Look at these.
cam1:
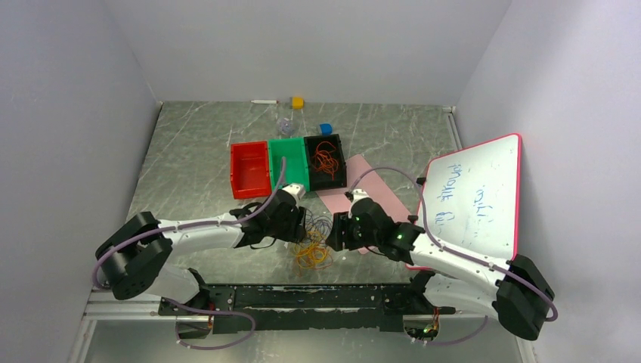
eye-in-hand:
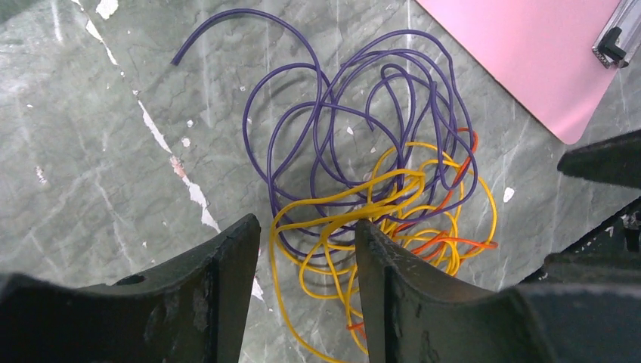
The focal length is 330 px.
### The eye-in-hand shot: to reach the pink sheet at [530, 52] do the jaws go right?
yes

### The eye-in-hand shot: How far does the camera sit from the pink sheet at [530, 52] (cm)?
19.8

